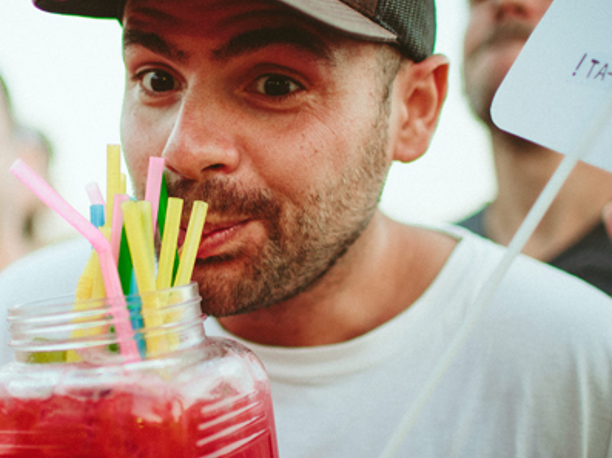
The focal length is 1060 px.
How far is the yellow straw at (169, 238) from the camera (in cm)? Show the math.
Opposite edges: (175, 197), (163, 289)
Physical size ≈ 3.8 cm
Apparent size = √((175 - 163)² + (289 - 197)²) = 93 px
Depth = focal length · physical size / apparent size = 1060 · 3.8 / 93 = 43.3 cm
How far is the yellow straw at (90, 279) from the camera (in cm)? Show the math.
Opposite edges: (91, 252), (90, 300)
Physical size ≈ 1.9 cm
Apparent size = √((91 - 90)² + (300 - 252)²) = 48 px
Depth = focal length · physical size / apparent size = 1060 · 1.9 / 48 = 42.0 cm
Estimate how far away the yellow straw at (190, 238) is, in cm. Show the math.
Opposite edges: (201, 200), (180, 286)
Physical size ≈ 3.6 cm
Apparent size = √((201 - 180)² + (286 - 200)²) = 89 px
Depth = focal length · physical size / apparent size = 1060 · 3.6 / 89 = 42.9 cm
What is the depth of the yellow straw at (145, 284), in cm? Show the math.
Opposite edges: (137, 201), (149, 351)
Physical size ≈ 5.8 cm
Apparent size = √((149 - 137)² + (351 - 201)²) = 150 px
Depth = focal length · physical size / apparent size = 1060 · 5.8 / 150 = 41.0 cm
